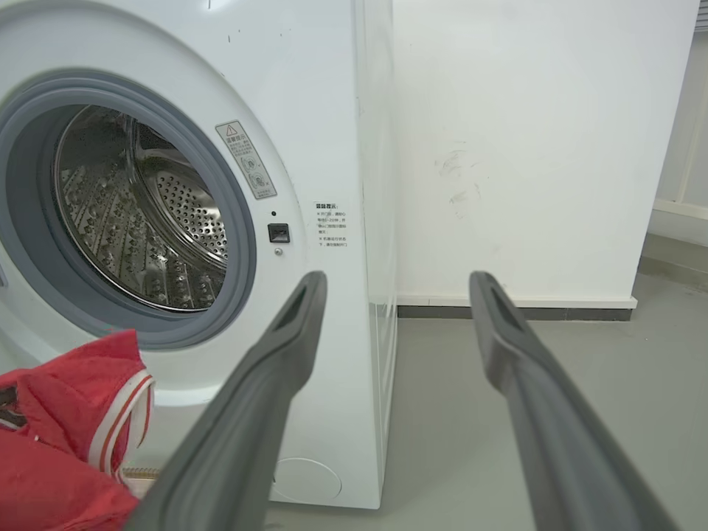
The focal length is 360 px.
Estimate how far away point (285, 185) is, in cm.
38.6
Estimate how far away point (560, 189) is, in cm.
95.4
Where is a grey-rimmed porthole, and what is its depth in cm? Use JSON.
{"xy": [120, 216], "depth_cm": 75.1}
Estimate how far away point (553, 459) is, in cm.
6.3
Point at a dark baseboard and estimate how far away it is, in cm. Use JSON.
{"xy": [412, 312], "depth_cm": 113.4}
